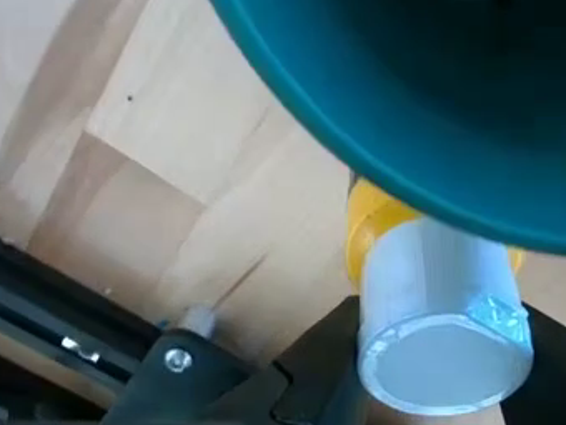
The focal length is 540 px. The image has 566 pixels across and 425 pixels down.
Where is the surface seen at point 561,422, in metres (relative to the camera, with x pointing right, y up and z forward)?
(0.037, -0.028, 0.067)

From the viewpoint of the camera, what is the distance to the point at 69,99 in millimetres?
192

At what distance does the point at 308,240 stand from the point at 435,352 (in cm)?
12.1

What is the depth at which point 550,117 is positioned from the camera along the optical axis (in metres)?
0.075

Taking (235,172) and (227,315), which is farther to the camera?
(227,315)

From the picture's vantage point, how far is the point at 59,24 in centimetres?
18.2

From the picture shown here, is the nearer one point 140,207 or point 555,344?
point 555,344

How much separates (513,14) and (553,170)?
0.326 feet

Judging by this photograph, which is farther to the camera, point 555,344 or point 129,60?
point 129,60

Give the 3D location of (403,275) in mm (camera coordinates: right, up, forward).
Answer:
(19, -10, 80)

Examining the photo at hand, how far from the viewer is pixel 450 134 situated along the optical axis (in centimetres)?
6.6

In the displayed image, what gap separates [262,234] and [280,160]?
0.029m

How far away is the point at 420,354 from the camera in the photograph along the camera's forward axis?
0.250 feet

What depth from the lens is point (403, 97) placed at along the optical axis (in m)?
0.069

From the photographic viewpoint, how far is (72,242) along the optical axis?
0.704 feet

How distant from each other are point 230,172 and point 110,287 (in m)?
0.070

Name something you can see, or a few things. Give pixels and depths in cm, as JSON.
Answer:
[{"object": "yellow paint bottle", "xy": [428, 314], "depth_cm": 7.3}]

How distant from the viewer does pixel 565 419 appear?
0.215 feet
